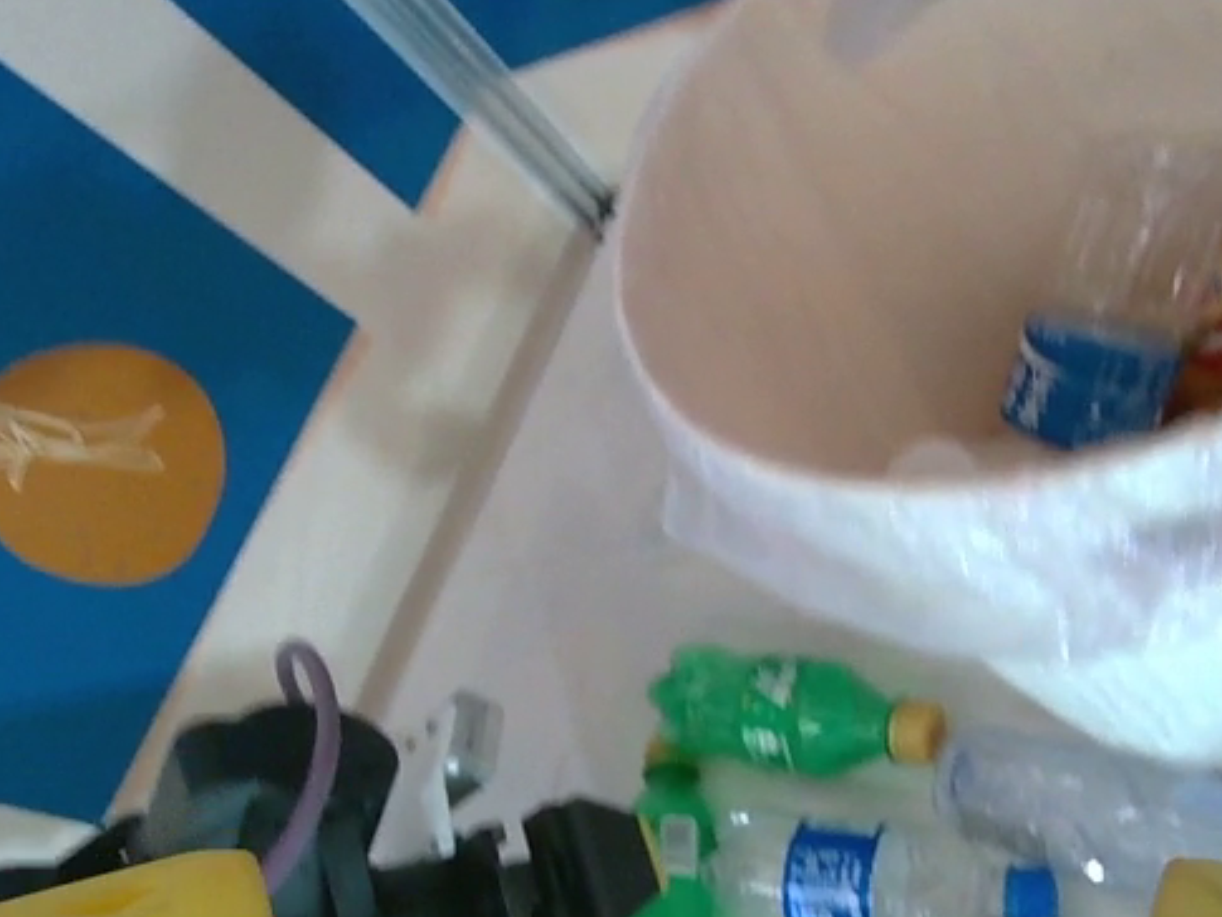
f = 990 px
Check whether the width of the green bottle at (x=777, y=714) is under 8.5 cm. yes
Work out how far the blue label at (x=827, y=860) is from the camera's viewpoint. In cm, please. Round it. around 44 cm
